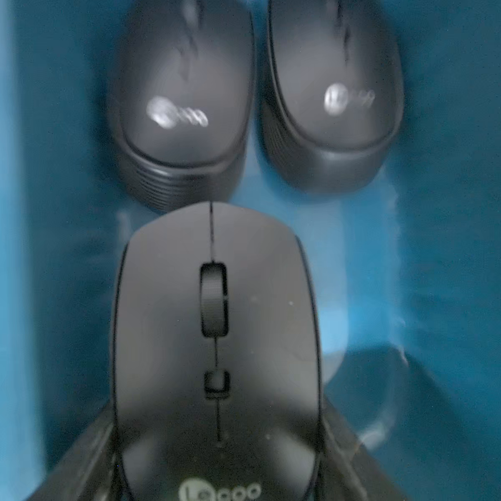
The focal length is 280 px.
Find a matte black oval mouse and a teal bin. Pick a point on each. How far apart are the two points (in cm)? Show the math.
Matte black oval mouse: pixel (333, 103), depth ≈ 11.7 cm
Teal bin: pixel (472, 418), depth ≈ 11.1 cm
Difference across the image ≈ 13.1 cm
Depth difference = 11.7 - 11.1 = 0.6 cm
Distance = √(difference across the image² + depth difference²) = √(13.1² + 0.6²) = 13.1 cm
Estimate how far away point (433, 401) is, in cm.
12.4
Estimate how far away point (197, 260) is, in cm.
7.5
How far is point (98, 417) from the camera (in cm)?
7.0
